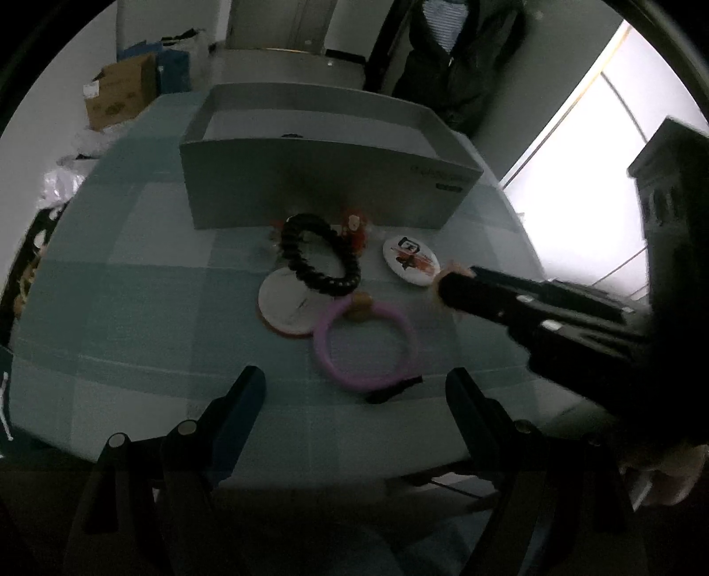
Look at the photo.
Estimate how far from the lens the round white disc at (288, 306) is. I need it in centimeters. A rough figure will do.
14 centimeters.
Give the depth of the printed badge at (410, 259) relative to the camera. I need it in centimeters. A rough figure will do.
17 centimeters.
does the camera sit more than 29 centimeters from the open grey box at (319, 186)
No.
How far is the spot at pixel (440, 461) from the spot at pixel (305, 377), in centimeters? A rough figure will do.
8 centimeters.
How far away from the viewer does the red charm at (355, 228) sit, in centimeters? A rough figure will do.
15 centimeters.
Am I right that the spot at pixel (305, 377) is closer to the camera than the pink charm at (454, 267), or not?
Yes.
